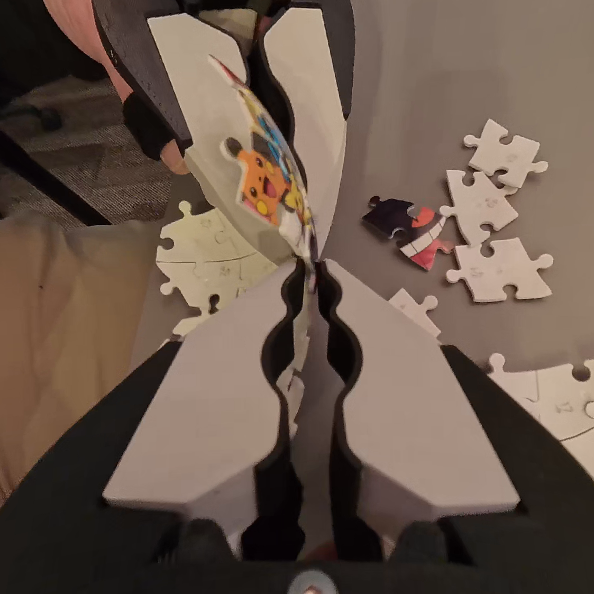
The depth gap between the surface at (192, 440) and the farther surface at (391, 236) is 12 centimetres.
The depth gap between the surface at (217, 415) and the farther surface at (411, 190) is 12 centimetres.
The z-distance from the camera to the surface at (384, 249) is 19 centimetres.
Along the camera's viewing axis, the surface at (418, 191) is 20 centimetres out.
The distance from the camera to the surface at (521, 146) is 19 centimetres.
